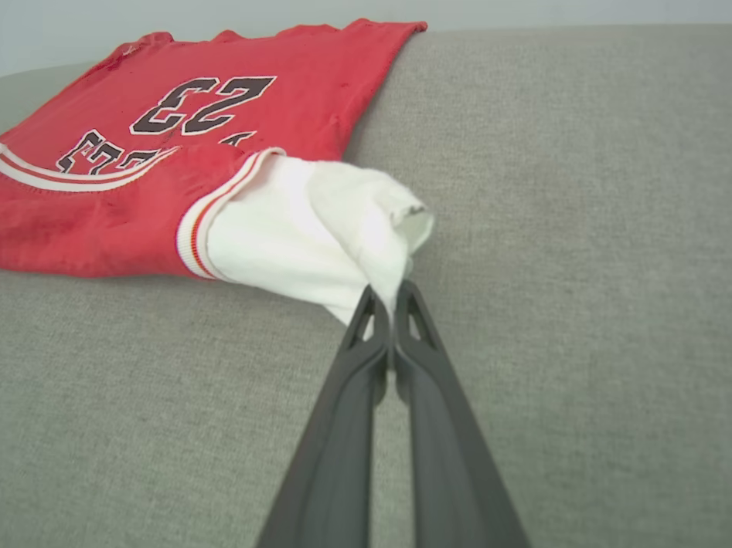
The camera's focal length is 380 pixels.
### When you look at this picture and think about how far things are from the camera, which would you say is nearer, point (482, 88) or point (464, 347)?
point (464, 347)

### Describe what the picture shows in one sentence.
A dark gripper holds the white part of a red and white sports jersey that lies partly folded on a grey surface.

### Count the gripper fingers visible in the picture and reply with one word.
Two

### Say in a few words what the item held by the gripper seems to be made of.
Soft fabric

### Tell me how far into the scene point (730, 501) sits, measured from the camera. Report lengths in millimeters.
119 millimetres

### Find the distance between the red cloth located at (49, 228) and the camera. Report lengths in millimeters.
227 millimetres

